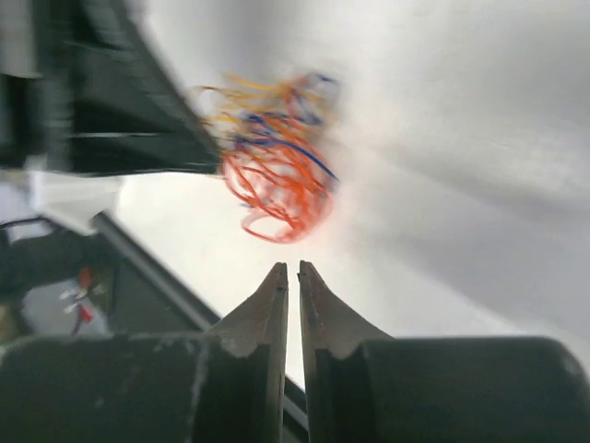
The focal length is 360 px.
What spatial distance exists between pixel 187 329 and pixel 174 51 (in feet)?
0.781

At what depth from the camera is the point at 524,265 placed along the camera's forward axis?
0.150m

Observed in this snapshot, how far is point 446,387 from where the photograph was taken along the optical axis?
31mm

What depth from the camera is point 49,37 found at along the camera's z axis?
0.121 m

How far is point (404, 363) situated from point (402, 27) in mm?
178

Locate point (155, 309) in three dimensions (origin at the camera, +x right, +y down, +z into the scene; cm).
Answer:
(-14.2, 8.3, 36.0)

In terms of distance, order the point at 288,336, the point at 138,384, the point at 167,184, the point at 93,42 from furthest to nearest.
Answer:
the point at 167,184 → the point at 288,336 → the point at 93,42 → the point at 138,384

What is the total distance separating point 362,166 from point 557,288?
10.2 centimetres

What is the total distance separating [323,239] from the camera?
216mm

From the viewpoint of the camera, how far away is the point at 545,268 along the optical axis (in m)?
0.145

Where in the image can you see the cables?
(277, 174)

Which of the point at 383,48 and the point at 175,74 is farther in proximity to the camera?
the point at 175,74

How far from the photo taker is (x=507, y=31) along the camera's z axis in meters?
0.142

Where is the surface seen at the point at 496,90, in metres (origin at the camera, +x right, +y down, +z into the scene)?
(0.083, -0.056, 0.148)

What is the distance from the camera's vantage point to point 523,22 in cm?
13.9

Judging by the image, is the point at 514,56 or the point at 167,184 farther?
the point at 167,184

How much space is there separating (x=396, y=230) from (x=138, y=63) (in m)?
0.140

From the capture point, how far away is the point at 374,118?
7.25 inches
